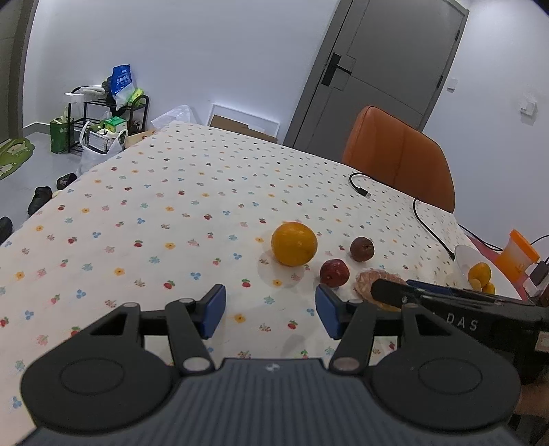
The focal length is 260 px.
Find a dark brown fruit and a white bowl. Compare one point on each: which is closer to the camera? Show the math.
Dark brown fruit: at (362, 249), depth ~ 25.1 cm
White bowl: at (463, 256), depth ~ 30.9 cm
Depths: 25.1 < 30.9
Answer: dark brown fruit
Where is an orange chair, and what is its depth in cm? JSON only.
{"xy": [398, 154], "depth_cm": 65.0}
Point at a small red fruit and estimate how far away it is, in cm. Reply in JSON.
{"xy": [335, 273], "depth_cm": 20.4}
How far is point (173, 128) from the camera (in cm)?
39.3
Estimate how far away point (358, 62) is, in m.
1.304
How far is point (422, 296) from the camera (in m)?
0.138
